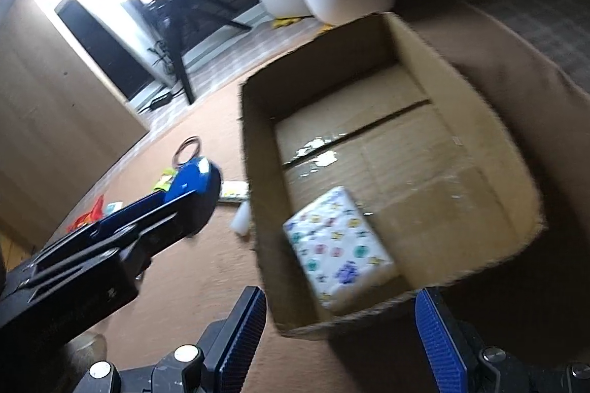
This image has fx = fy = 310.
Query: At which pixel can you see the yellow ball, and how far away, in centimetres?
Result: Not found
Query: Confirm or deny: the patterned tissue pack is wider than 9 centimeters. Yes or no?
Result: No
